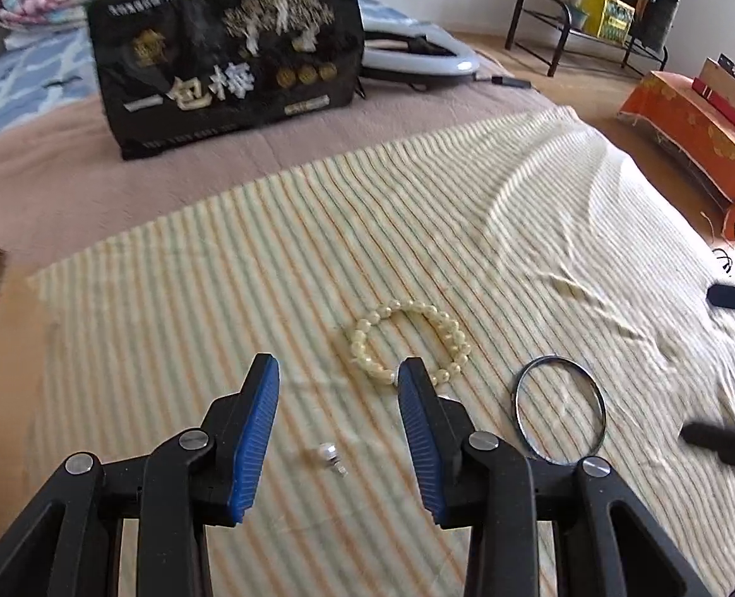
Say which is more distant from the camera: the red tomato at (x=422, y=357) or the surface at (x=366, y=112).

can't see any red tomato

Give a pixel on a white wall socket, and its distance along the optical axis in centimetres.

no white wall socket visible

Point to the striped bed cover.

(x=461, y=222)

